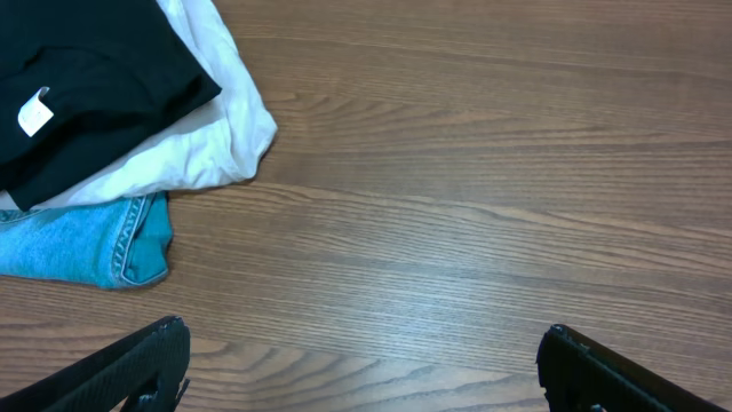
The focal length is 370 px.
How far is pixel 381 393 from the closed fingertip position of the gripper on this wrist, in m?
0.256

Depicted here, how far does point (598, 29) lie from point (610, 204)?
26.9 cm

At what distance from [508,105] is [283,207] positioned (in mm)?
291

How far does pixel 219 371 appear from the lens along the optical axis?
319 millimetres

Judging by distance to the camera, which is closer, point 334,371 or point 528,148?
point 334,371

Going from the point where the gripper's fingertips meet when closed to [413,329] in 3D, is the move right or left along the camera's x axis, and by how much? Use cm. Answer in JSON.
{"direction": "right", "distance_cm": 4.3}

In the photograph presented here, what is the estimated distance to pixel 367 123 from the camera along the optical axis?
429 millimetres

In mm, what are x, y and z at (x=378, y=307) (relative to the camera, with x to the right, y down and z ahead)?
(10, 93, 346)

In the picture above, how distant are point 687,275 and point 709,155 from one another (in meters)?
0.161

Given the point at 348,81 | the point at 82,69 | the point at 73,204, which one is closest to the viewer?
the point at 82,69

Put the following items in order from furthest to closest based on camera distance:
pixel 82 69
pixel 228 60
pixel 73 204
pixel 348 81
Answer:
1. pixel 348 81
2. pixel 228 60
3. pixel 73 204
4. pixel 82 69

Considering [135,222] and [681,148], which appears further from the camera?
[681,148]

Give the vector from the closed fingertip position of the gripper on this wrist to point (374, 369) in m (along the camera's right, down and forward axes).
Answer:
(0.007, 0.108, 0.230)

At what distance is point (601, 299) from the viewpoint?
356 millimetres

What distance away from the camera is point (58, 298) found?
1.112ft

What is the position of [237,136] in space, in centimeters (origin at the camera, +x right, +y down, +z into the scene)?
(-13.4, -7.2, 38.3)

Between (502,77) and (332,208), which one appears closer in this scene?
(332,208)

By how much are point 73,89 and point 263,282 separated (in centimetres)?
21.7

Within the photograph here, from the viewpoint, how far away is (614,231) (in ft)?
1.264

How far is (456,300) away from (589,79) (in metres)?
0.340

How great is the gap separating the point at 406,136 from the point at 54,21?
342 millimetres

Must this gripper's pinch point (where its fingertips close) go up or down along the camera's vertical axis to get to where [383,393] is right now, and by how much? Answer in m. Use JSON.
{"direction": "down", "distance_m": 0.126}

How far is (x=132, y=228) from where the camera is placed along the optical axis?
1.117 ft

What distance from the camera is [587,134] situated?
43.4cm

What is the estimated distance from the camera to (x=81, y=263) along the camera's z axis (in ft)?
1.049

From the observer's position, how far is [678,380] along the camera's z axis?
1.080ft

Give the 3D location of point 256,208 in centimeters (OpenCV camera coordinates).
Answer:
(-11.4, 0.2, 38.1)
